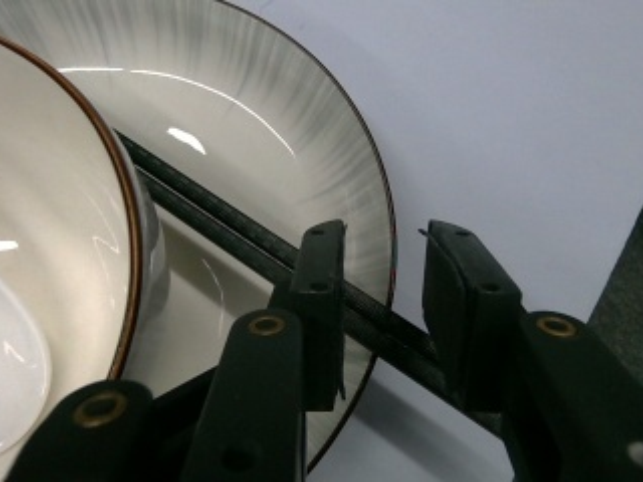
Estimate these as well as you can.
Prompt: What depth would a depth sensor at the camera report for the chopsticks seen at (213, 213)?
Response: 0.115 m.

Prompt: hey which is further back, the surface at (282, 135) or the bowl seen at (25, 201)
Response: The surface at (282, 135).

Prompt: what depth is the plate seen at (274, 121) at
Response: 0.155 m.

Prompt: The surface at (15, 29) — depth?
Response: 0.148 m.

Prompt: How far into the scene is the surface at (408, 444), counting from the camera?
Response: 0.141 m.

Prompt: how far away is the surface at (272, 213) from the camera in this shot
Response: 0.150 m.

Prompt: What depth does the camera see the surface at (378, 193) at?
Response: 0.131 m.

